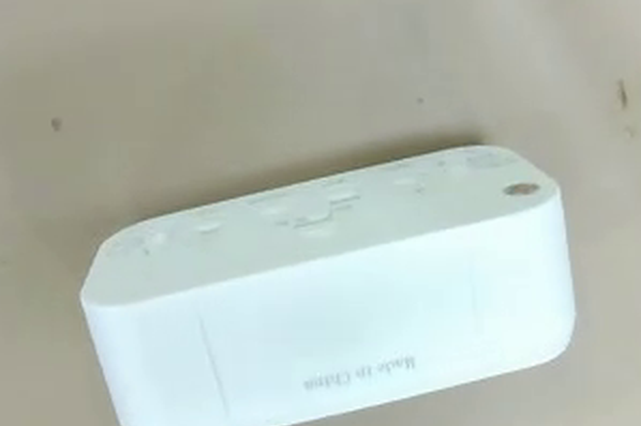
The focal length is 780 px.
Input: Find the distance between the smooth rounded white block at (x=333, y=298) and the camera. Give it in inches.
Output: 7.7 inches.
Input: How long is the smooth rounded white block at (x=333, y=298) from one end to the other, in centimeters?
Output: 12.9 centimeters.
